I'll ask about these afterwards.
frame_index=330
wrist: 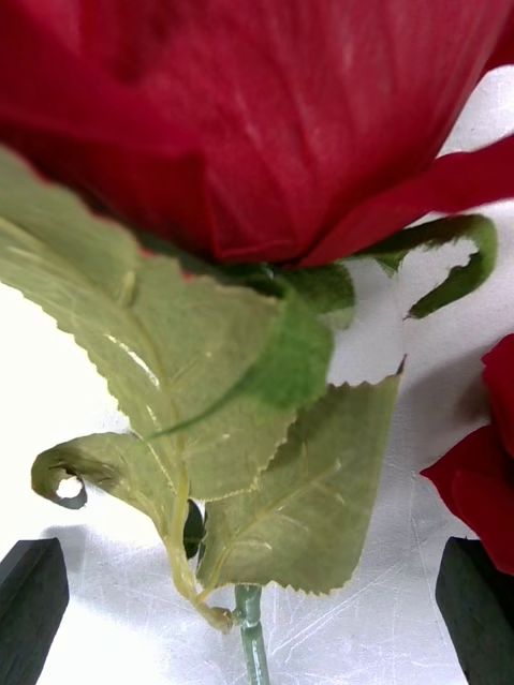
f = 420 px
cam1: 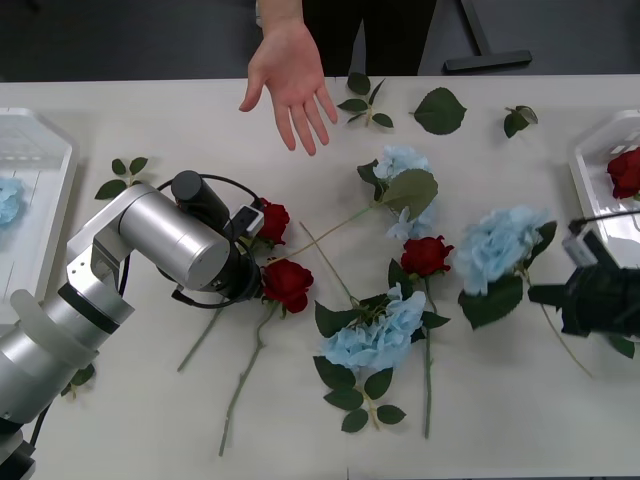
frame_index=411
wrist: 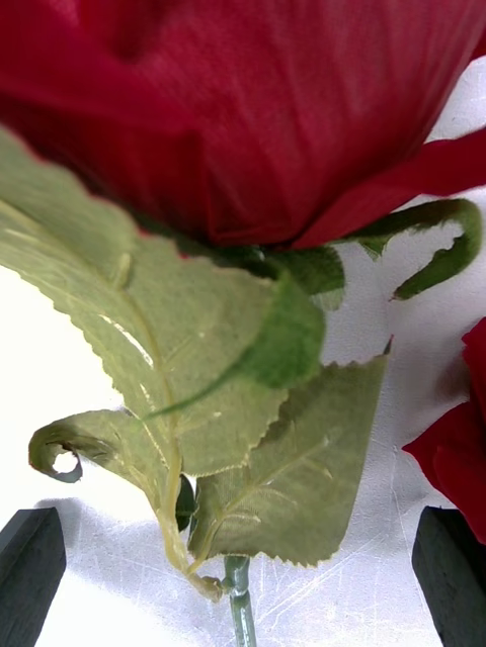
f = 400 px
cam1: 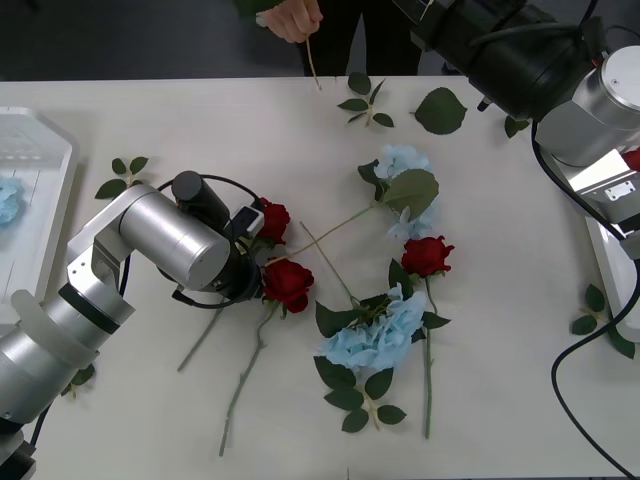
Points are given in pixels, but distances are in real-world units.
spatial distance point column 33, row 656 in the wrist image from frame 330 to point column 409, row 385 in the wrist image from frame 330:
0.102 m
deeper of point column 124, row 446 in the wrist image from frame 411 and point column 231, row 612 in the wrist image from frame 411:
point column 231, row 612 in the wrist image from frame 411
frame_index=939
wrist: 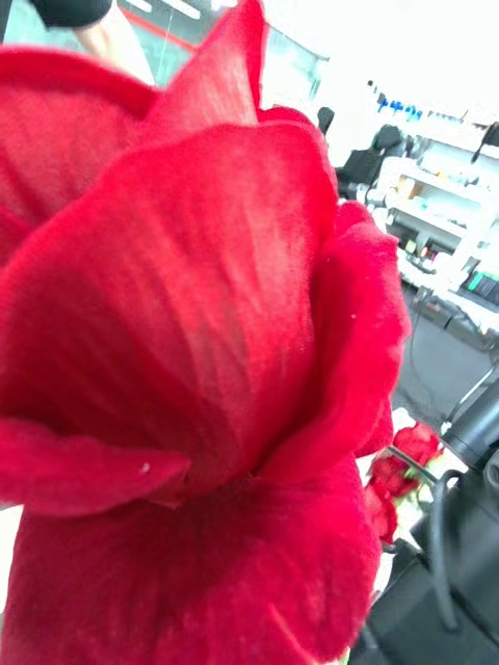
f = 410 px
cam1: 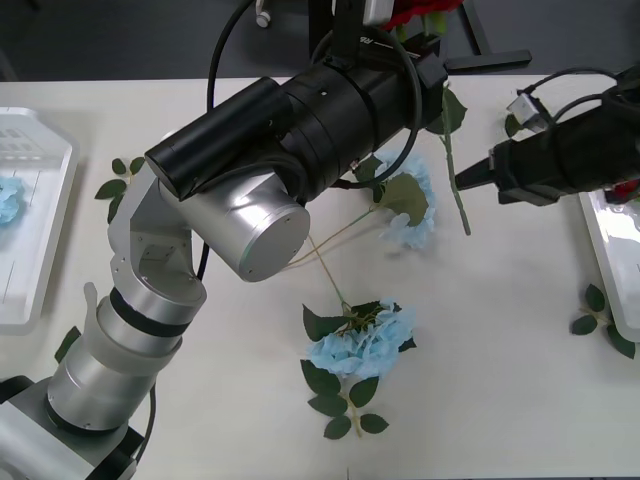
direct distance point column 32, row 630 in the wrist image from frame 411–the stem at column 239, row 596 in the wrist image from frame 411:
0.052 m
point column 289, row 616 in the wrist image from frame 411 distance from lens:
0.119 m
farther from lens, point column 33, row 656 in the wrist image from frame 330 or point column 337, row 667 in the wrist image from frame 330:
point column 337, row 667 in the wrist image from frame 330
